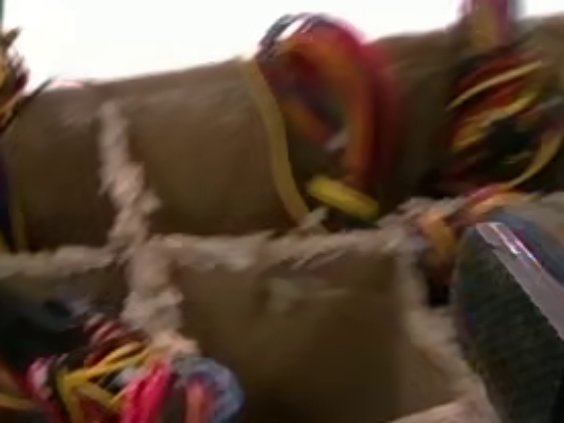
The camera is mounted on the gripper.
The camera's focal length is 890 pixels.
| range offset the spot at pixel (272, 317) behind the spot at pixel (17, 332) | 6.0 cm |
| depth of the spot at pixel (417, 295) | 31.3 cm |
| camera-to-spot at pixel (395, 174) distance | 38.9 cm |
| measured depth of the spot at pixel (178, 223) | 39.8 cm |
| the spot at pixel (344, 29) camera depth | 35.6 cm |
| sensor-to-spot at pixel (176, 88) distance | 37.2 cm |
